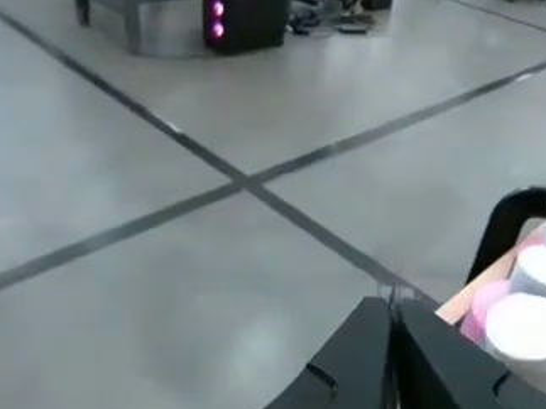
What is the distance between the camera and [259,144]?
8.243 ft

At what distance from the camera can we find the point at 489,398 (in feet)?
0.207

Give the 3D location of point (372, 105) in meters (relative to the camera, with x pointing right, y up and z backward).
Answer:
(0.548, 0.537, -2.981)

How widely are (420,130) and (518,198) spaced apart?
2330 millimetres

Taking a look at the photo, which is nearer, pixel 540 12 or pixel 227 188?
pixel 227 188

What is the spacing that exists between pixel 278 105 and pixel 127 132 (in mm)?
784

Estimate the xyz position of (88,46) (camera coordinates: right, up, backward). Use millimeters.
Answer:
(-1045, 904, -3360)

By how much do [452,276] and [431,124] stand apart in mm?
1242

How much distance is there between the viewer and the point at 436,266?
1.839 metres

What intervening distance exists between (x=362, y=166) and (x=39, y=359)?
1.488m

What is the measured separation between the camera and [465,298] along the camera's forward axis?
43.3cm

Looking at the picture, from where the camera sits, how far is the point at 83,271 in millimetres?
1732

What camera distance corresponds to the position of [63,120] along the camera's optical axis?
256.5 centimetres

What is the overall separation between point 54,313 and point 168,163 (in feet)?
2.907

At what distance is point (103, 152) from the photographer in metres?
2.357

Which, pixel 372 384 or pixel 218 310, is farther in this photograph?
pixel 218 310

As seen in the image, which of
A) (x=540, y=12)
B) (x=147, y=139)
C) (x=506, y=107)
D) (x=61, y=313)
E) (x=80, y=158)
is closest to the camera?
(x=61, y=313)

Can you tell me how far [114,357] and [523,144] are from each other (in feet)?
7.286

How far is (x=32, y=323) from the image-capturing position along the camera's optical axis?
1542mm

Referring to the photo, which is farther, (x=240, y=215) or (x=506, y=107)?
(x=506, y=107)

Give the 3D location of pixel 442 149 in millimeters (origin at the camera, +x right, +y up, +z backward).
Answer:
(818, 266, -2589)

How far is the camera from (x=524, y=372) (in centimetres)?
14.8

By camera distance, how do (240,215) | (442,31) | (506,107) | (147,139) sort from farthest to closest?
(442,31) → (506,107) → (147,139) → (240,215)
